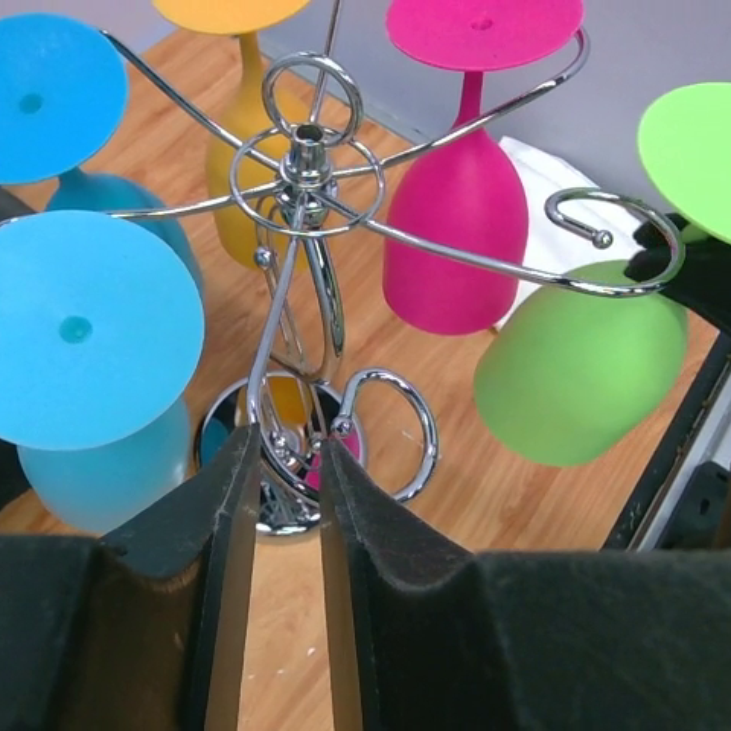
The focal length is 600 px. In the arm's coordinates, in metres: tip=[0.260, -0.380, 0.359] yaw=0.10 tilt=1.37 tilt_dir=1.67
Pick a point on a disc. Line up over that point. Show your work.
Disc: at (23, 99)
Where the gripper would land: (278, 612)
Error right in the image ≈ -0.100 m
Error up in the image ≈ 0.132 m
Image right, in the arm's axes = (cos(yaw), sin(yaw)) = (cos(0.10), sin(0.10)) = (0.995, 0.100)
Image up, in the arm's axes = (-sin(yaw), cos(yaw)) = (-0.100, 0.995)
Move = error right × image right + error up × image up = -0.100 × (0.995, 0.100) + 0.132 × (-0.100, 0.995) = (-0.113, 0.121) m
New position = tip + move = (0.260, -0.380) + (-0.113, 0.121) = (0.147, -0.259) m
Length of the move = √((-0.113)² + 0.121²) = 0.166 m
Lined up already (within 0.02 m)? 0.166 ≥ 0.02, so no
